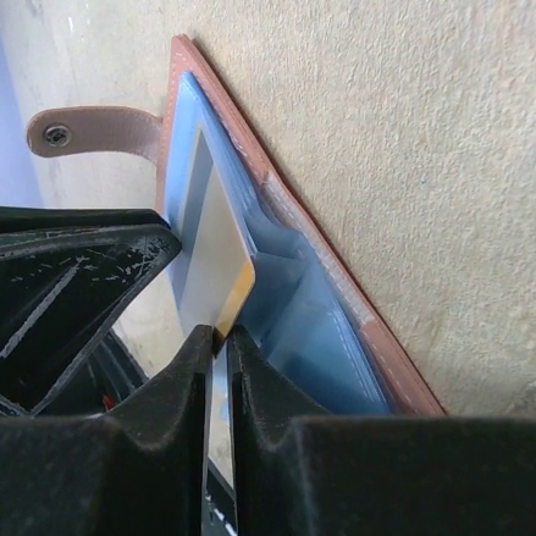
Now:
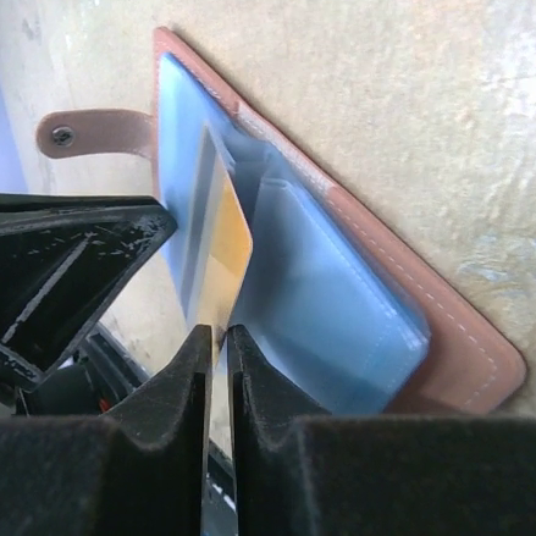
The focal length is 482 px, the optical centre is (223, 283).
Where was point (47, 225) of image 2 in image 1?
[30, 251]
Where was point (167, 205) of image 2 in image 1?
[170, 221]
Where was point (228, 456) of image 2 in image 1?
[232, 486]
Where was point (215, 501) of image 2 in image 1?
[216, 524]
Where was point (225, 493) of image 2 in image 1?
[226, 521]
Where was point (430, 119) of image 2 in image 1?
[510, 193]
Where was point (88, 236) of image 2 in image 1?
[79, 260]
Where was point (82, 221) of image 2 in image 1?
[71, 245]
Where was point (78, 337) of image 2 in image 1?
[67, 372]
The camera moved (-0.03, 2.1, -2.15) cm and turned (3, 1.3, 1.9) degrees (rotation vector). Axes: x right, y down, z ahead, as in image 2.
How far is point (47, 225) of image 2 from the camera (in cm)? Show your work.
In image 1: (30, 251)
Lens distortion: small
Corrected for the turn = (30, 251) rotated by (-3, -1.3, -1.9) degrees = (17, 283)
Parallax in y = 283 - 225 = 58 px
Pixels from centre = 283 - 283 = 0 px
Depth = (focal length × move down - pixels from centre × move ahead) / parallax = (482 × 2.1 - 0 × (-2.15)) / 58 = (1012.2 - 0) / 58 = 1012.2 / 58 = 17.5 cm
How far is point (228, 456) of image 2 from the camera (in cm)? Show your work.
In image 1: (232, 486)
Lens distortion: small
Corrected for the turn = (232, 486) rotated by (-3, -1.3, -1.9) degrees = (228, 516)
Parallax in y = 516 - 456 = 60 px
Pixels from centre = 516 - 283 = 233 px
Depth = (focal length × move down - pixels from centre × move ahead) / parallax = (482 × 2.1 - 233 × (-2.15)) / 60 = (1012.2 - (-500.95)) / 60 = 1513.15 / 60 = 25.2 cm
